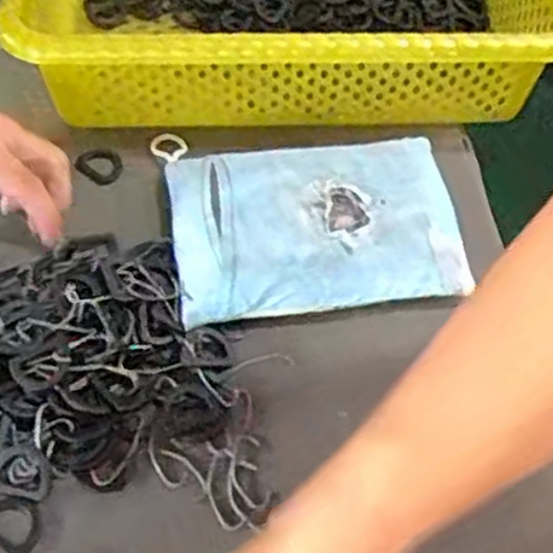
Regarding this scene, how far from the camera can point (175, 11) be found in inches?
24.95

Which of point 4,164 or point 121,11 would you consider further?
point 121,11

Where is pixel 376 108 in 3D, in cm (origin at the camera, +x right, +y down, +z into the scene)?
(6.5, -11.0, 56.4)

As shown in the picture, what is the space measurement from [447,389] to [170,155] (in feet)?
1.021

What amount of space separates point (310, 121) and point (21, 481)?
0.287m

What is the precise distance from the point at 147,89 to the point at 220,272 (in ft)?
0.446

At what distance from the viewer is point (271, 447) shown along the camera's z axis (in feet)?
1.440

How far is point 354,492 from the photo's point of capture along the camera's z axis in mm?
288

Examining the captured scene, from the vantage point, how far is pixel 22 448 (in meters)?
0.430

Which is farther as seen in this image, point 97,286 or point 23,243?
point 23,243

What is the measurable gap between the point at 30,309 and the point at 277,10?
0.300 m

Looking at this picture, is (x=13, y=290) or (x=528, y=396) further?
(x=13, y=290)

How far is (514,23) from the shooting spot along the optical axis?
0.603 meters

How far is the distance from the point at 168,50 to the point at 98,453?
22.5 cm

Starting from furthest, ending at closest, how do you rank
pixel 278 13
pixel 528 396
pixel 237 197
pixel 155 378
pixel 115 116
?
pixel 278 13
pixel 115 116
pixel 237 197
pixel 155 378
pixel 528 396

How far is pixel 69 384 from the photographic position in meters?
0.442

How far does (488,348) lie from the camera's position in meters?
0.284

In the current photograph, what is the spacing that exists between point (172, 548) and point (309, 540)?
13.7 cm

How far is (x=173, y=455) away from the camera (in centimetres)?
43.4

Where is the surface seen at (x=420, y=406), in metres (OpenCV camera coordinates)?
(0.048, 0.043, 0.290)

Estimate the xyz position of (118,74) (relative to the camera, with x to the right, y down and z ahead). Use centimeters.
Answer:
(-9.3, -12.0, 51.2)

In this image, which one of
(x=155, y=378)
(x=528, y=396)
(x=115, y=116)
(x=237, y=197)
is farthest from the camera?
(x=115, y=116)

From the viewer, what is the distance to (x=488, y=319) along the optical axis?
289 millimetres
